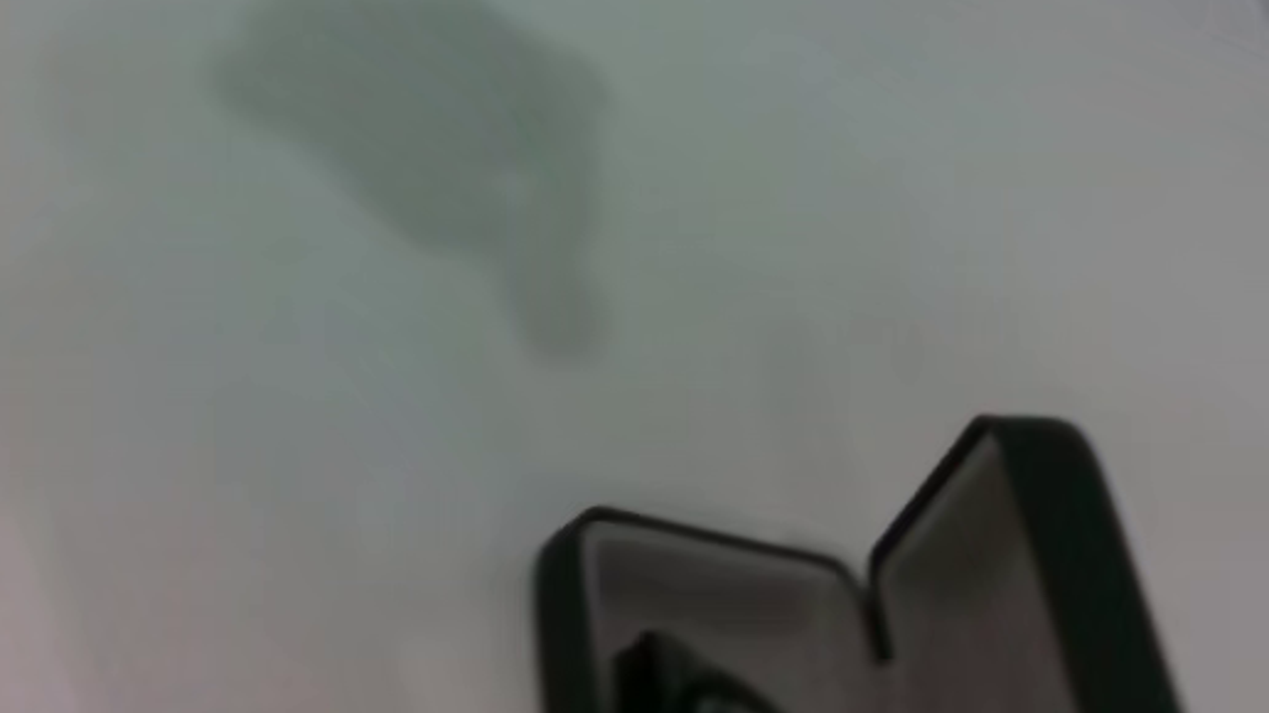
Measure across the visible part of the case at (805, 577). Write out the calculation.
Physical size: about 9.1 cm
Edges: (537, 577), (1134, 577)
Apparent size = 1134 - 537 = 597 px
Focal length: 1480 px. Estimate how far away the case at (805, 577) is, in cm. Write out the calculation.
Depth = focal length * physical size / apparent size = 1480 * 9.1 / 597 = 22.6 cm
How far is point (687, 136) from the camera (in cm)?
33.5
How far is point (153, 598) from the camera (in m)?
0.215
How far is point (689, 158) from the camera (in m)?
0.331
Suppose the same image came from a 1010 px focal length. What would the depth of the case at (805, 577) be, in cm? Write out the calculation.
Depth = focal length * physical size / apparent size = 1010 * 9.1 / 597 = 15.4 cm
